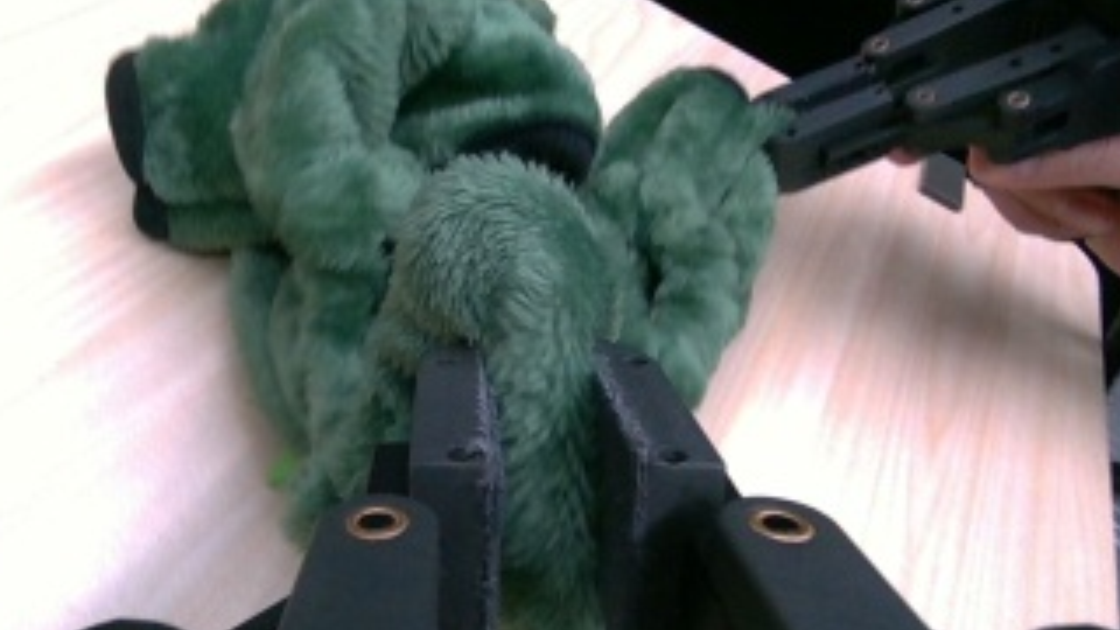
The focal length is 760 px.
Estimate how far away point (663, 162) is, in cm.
19.9
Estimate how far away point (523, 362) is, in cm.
9.5
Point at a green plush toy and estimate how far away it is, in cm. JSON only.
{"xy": [365, 138], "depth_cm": 16.5}
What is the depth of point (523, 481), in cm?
9.1
